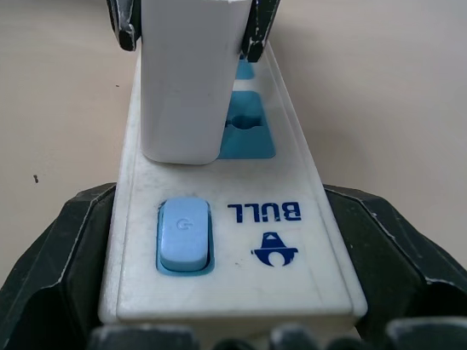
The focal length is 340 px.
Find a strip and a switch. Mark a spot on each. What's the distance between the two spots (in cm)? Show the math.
Strip: pixel (220, 238), depth ≈ 7.5 cm
Switch: pixel (183, 235), depth ≈ 7.2 cm
Gap across the image ≈ 0.8 cm
Depth gap = 7.5 − 7.2 = 0.3 cm
Distance = √(gap across the image² + depth gap²) = √(0.8² + 0.3²) = 0.9 cm
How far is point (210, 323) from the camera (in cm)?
6.6
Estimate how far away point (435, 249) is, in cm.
6.2
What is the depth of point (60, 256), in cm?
6.1
